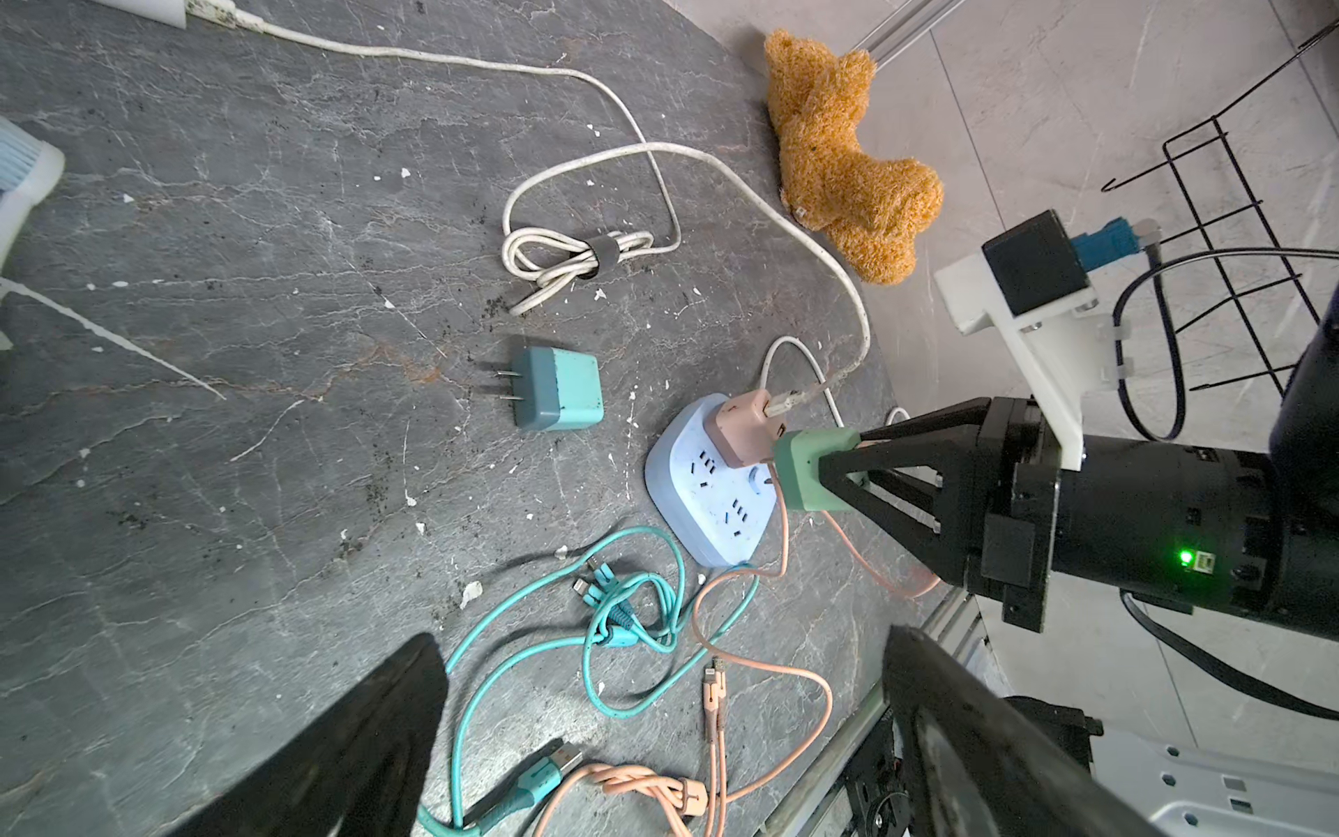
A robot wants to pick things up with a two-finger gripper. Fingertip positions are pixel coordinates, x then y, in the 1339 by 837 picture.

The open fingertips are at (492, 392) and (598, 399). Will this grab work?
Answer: Yes

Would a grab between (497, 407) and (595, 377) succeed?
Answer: Yes

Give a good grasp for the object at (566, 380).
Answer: [[538, 322], [563, 474]]

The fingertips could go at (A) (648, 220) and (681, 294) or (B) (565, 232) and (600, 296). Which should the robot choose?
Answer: B

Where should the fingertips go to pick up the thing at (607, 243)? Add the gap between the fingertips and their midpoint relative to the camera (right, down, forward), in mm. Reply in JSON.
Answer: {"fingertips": [[563, 221], [598, 312]], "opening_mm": 63, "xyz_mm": [-60, -86, 324]}

